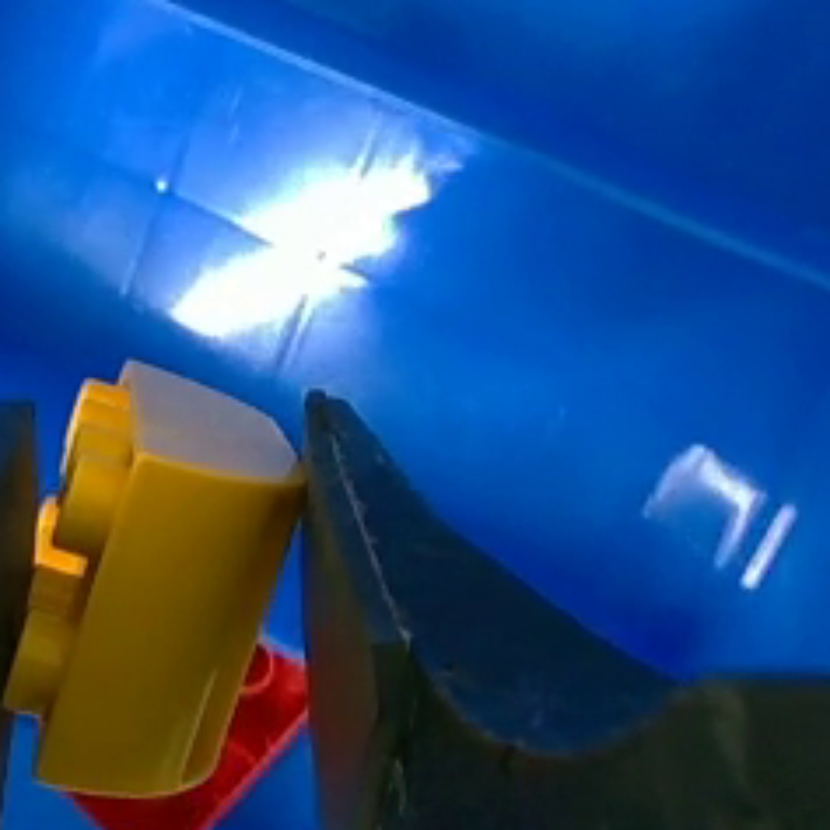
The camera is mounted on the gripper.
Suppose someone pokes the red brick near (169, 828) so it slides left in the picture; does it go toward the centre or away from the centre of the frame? Away from the centre.
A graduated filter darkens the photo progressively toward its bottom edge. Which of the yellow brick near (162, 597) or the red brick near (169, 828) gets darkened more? The red brick.
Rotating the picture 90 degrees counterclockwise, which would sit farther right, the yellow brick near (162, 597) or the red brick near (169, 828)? The red brick.
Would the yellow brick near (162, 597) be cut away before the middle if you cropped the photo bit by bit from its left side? Yes.
